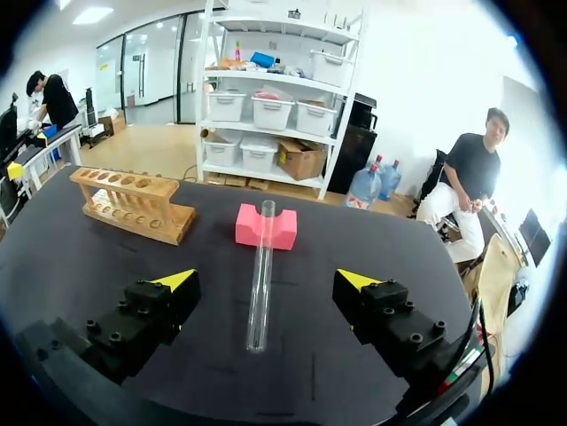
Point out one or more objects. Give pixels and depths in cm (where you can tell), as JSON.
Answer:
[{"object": "pink block", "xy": [283, 232], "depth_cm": 23.9}, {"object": "clear test tube", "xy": [259, 282]}]

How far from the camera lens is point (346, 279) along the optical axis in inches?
3.54

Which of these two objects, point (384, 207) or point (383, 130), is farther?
point (384, 207)

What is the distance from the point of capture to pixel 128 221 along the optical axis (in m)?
0.227

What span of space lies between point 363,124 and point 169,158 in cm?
217.9

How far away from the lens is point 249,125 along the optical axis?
131.6cm

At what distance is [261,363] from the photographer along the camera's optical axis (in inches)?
5.39

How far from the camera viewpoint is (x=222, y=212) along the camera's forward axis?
29.8 centimetres

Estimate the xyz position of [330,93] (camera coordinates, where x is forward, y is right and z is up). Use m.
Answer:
(1.508, 0.566, 1.089)

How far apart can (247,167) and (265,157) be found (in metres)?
0.183

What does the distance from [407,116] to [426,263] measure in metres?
1.983

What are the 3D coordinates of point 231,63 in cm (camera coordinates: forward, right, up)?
(108.1, -30.3, 107.3)

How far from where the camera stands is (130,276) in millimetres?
177

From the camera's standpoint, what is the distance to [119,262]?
18.6 cm

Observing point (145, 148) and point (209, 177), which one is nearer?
point (209, 177)

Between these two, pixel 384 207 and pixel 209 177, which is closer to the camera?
pixel 209 177

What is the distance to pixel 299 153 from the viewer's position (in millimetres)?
1423

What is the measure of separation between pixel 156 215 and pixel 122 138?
11.660ft
